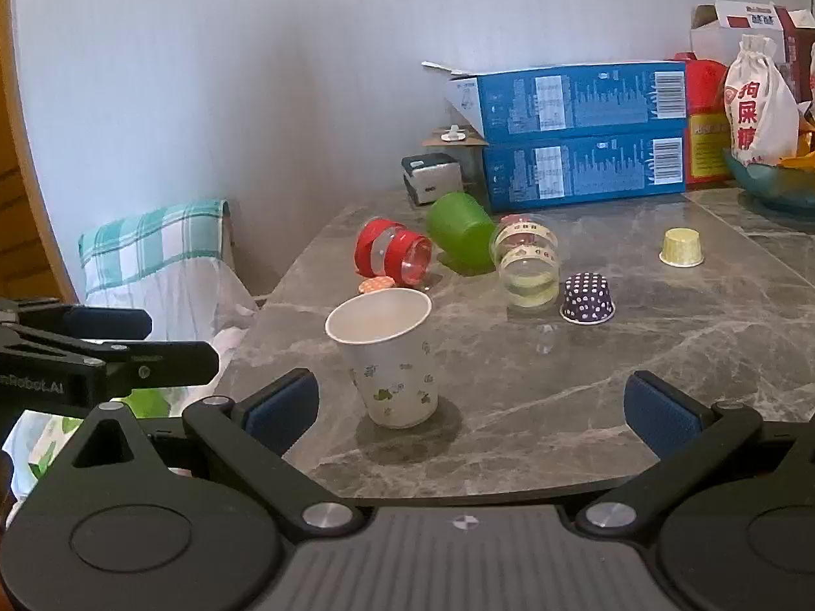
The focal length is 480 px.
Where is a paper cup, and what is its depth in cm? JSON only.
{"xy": [386, 377], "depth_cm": 28.7}
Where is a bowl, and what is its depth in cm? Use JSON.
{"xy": [792, 191], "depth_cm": 49.5}
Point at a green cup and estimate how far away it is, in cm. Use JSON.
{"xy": [462, 229], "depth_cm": 51.7}
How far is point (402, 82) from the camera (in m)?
0.861
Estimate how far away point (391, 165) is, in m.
0.922
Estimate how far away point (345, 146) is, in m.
0.904
